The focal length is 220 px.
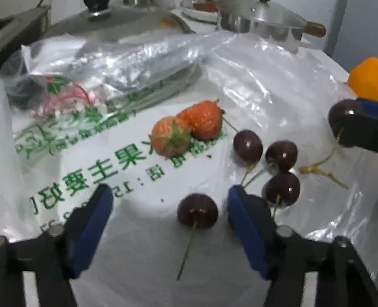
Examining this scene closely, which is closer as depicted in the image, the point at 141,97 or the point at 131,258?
the point at 131,258

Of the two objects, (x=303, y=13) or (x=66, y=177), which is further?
(x=303, y=13)

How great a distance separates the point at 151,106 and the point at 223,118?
76 mm

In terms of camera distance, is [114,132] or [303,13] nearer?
[114,132]

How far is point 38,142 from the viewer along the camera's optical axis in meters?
0.16

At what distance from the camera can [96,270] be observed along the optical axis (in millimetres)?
117

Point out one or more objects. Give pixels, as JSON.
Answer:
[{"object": "flattened clear plastic bag", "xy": [65, 153]}]

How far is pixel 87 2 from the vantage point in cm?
22.0

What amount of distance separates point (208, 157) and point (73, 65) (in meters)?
0.14

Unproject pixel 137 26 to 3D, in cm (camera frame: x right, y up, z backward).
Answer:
(-6.4, 16.2, -23.5)

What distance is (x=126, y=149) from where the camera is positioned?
184 mm

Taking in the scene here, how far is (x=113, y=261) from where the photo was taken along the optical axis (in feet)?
0.40

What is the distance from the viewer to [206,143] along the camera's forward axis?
192 millimetres

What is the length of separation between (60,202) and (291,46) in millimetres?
372

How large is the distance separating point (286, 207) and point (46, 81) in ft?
0.74

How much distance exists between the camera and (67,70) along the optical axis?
0.516 feet

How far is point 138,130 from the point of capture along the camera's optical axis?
7.80 inches

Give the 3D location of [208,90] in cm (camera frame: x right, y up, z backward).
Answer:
(2.0, 6.1, -20.6)
